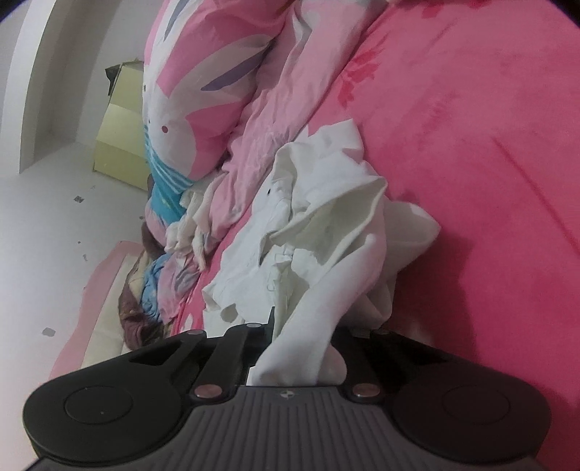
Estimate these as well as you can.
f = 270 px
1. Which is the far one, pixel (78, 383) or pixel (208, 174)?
Pixel (208, 174) is the farther one.
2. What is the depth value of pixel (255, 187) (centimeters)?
Roughly 51.7cm from the viewpoint.
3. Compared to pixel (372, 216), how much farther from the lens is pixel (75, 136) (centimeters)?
Something like 198.0cm.
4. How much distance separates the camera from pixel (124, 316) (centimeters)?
Around 111.0cm.
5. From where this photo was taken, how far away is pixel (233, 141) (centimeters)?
I'd say 67.5cm.
